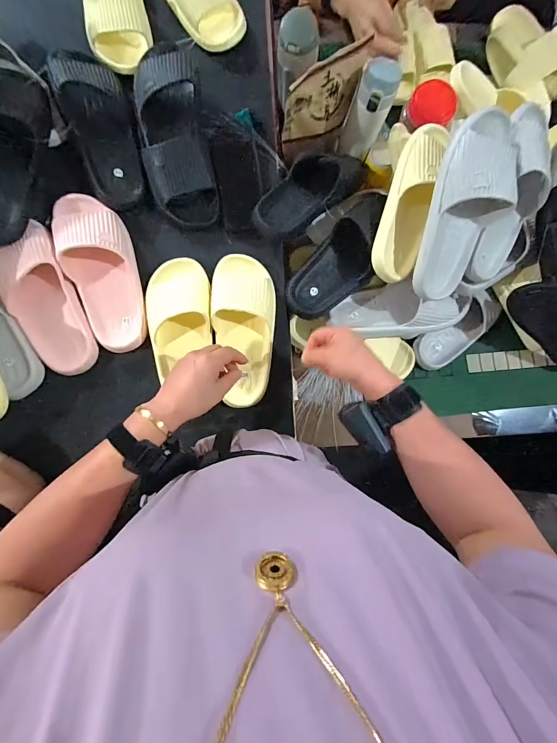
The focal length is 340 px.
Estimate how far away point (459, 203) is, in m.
0.489
